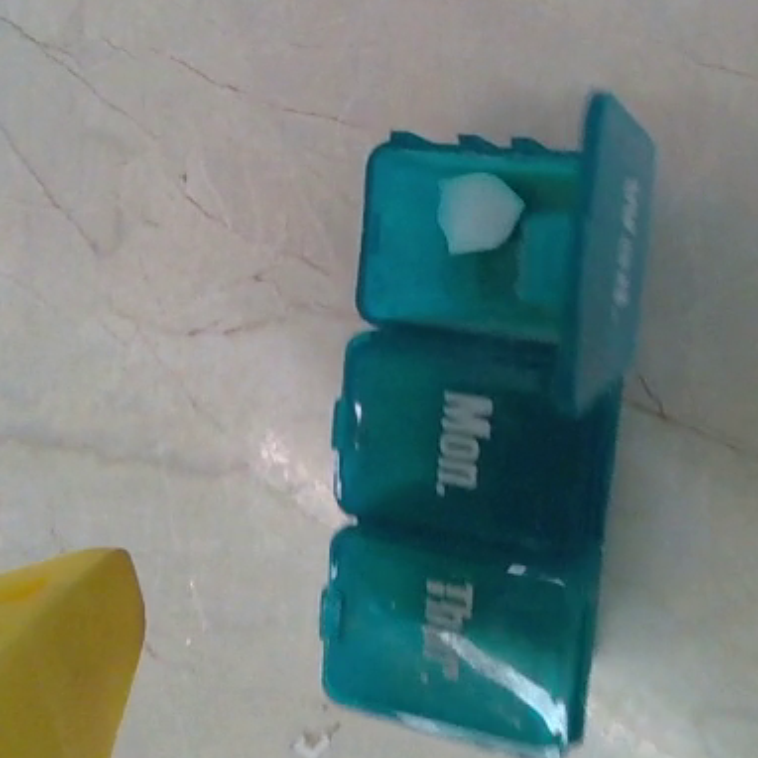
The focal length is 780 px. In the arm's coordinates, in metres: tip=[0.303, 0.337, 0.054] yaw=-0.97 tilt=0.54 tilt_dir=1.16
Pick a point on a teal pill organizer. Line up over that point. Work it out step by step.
Teal pill organizer: at (459, 639)
Spot straight below the gripper: (495, 545)
Offset right in the image ≈ -0.006 m
Offset up in the image ≈ -0.014 m
Image right, in the arm's axes = (cos(yaw), sin(yaw)) = (cos(-0.97), sin(-0.97)) = (0.565, -0.825)
Image up, in the arm's axes = (-sin(yaw), cos(yaw)) = (0.825, 0.565)
Move = offset right × image right + offset up × image up = -0.006 × (0.565, -0.825) + (-0.014) × (0.825, 0.565) = (-0.015, -0.003) m
Goal = tip + move = (0.303, 0.337) + (-0.015, -0.003) = (0.288, 0.334) m
Length of the move = √((-0.015)² + (-0.003)²) = 0.015 m
Already lined up (within 0.02 m)? 0.015 < 0.02, so yes
